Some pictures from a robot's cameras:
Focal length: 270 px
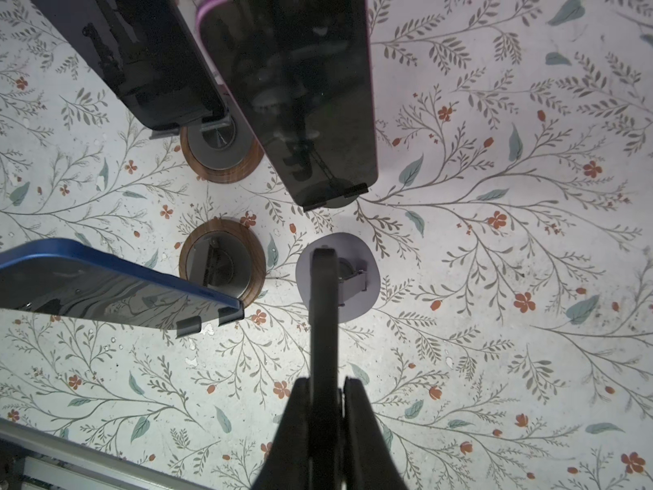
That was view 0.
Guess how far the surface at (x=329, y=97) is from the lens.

Depth: 5.7 inches.

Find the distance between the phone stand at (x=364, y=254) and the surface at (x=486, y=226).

The distance is about 4.6 inches.

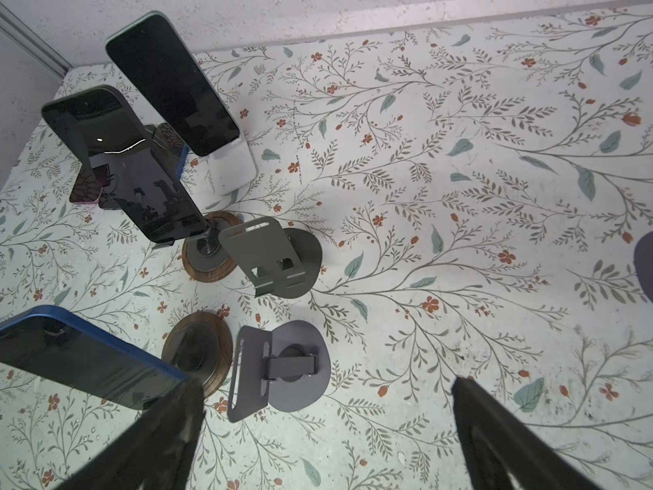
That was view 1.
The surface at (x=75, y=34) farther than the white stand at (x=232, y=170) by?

Estimated 6.8 inches.

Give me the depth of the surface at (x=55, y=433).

Depth: 13.7 inches.

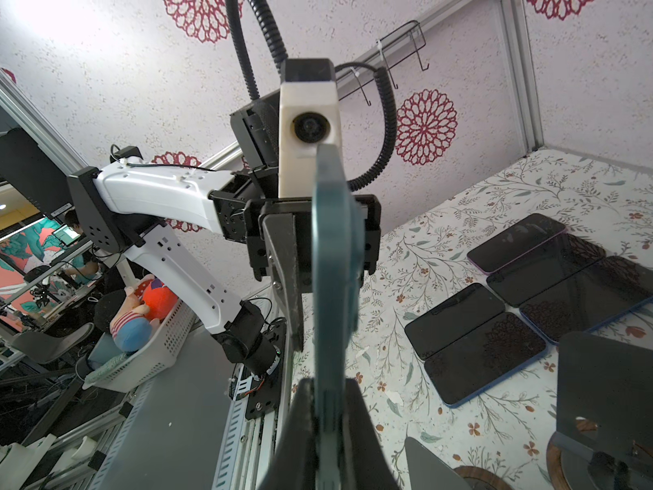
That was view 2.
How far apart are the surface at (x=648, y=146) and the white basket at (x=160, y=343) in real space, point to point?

About 44.7 inches.

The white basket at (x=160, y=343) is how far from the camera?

Roughly 30.2 inches from the viewpoint.

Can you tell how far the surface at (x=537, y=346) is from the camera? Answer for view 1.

It's about 10.0 inches away.

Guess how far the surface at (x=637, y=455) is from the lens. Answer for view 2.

I'd say 7.8 inches.

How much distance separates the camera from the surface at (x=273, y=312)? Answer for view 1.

12.9 inches.

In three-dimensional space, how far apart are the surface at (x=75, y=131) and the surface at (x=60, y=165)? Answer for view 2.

I'd say 3.5 inches.

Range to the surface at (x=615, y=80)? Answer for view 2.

About 18.1 inches from the camera.

